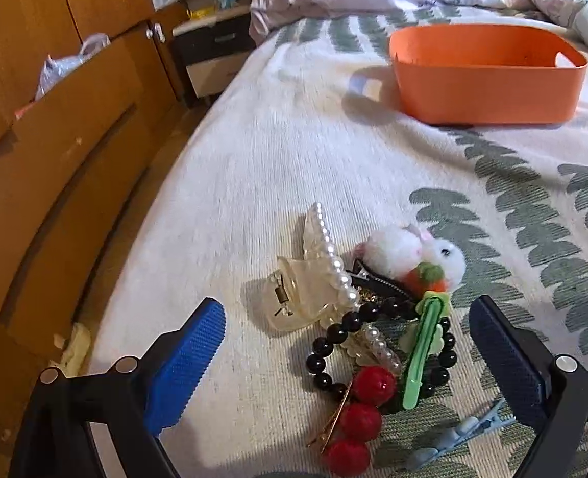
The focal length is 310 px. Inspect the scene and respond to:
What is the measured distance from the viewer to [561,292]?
0.135m

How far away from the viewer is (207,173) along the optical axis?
0.944 feet

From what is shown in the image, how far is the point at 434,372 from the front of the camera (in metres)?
0.132

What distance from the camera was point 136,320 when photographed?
20.3 cm

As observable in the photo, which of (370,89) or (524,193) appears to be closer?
(524,193)

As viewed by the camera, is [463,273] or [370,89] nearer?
[463,273]

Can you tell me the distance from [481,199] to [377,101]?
0.498 feet

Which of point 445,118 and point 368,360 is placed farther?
point 445,118

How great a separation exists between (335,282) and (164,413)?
0.100m

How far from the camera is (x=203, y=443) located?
13.3 cm

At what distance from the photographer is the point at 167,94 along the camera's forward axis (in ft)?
4.161

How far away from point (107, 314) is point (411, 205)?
0.827 feet

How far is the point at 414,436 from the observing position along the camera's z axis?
0.395ft

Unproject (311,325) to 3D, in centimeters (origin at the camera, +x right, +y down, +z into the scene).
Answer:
(0.9, 4.6, 16.4)

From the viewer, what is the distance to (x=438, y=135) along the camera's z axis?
0.231 meters

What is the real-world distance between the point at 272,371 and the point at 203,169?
210mm

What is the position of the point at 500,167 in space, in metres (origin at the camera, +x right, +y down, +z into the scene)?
(0.151, -0.051, 0.192)
